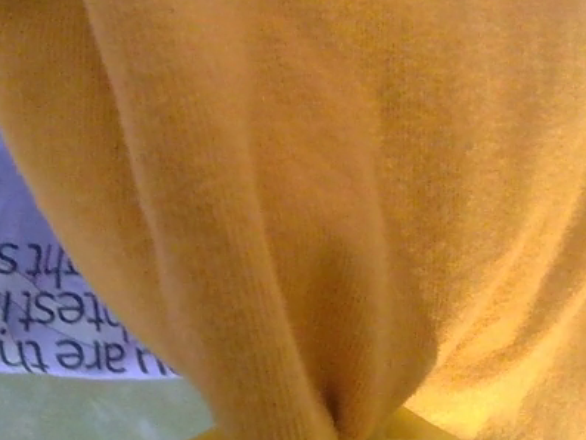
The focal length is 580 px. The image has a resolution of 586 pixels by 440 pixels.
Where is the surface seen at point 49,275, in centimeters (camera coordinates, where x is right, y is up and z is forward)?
(-10.5, -2.4, 25.4)

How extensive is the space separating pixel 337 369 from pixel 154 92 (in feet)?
0.127

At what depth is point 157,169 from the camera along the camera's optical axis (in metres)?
0.062

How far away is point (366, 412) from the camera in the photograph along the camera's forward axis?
0.071 metres

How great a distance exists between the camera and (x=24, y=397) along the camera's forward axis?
0.329m

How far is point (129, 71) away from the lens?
0.063 m

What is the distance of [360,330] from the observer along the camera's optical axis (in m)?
0.072

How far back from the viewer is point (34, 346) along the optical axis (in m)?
0.256

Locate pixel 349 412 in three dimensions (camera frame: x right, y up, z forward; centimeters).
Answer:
(0.7, -2.3, 7.0)

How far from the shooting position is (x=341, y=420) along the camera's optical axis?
7.0 cm

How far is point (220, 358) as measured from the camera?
0.193 ft

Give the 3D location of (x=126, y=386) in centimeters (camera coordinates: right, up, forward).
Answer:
(-8.7, -8.7, 30.6)

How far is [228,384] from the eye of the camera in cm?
5.9
